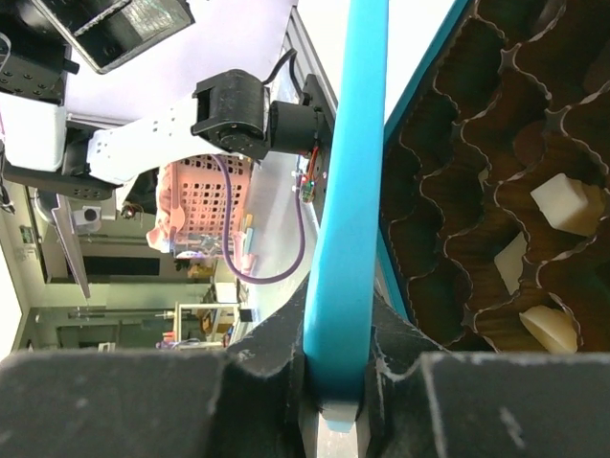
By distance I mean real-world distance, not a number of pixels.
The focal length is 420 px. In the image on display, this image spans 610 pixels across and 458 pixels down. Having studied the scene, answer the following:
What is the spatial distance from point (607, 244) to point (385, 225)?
0.472 ft

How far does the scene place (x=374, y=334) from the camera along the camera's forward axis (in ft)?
0.28

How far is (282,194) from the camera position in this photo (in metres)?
0.70

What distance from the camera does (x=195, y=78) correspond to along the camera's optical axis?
806mm

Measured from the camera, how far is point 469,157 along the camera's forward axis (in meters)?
0.23

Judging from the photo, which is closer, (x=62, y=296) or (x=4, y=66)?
(x=4, y=66)

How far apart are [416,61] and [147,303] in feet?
16.24

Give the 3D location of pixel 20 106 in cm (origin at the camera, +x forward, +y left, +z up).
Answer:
(42.6, 27.5, 11.9)

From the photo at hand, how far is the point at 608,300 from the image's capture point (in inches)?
6.10

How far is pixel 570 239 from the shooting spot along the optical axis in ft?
0.58

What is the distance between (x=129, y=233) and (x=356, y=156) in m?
5.04

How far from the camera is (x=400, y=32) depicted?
1.191 feet

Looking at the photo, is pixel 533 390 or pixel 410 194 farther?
pixel 410 194

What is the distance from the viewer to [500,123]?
20.6 cm

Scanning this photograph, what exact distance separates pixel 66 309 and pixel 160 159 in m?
4.80

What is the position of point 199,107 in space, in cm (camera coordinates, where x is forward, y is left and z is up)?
(48.2, 11.8, 13.8)

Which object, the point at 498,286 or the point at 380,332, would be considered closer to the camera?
the point at 380,332

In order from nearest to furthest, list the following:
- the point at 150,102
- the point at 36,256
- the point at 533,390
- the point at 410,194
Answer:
the point at 533,390, the point at 410,194, the point at 150,102, the point at 36,256

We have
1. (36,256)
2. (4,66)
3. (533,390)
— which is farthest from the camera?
(36,256)

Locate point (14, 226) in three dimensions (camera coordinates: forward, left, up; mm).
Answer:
(4277, 2819, 23)

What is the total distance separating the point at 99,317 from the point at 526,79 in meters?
5.18

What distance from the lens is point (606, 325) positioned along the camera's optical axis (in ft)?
0.51

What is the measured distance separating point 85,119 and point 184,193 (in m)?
0.23
